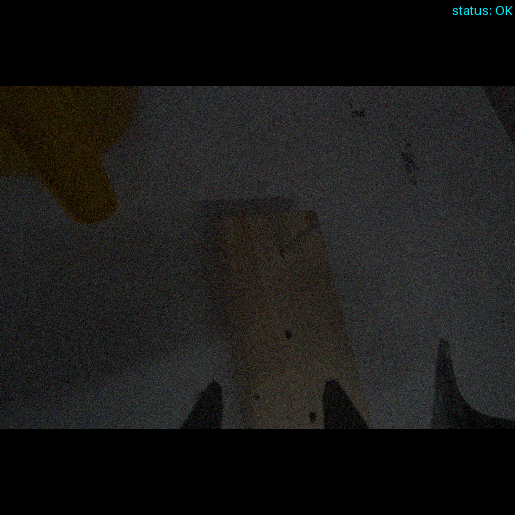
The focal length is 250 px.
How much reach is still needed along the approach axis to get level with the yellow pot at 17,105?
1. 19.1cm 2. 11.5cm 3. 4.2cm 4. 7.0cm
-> 3. 4.2cm
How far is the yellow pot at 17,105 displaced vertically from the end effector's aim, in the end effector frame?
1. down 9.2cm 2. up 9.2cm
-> 2. up 9.2cm
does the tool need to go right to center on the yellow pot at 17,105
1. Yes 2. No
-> 2. No
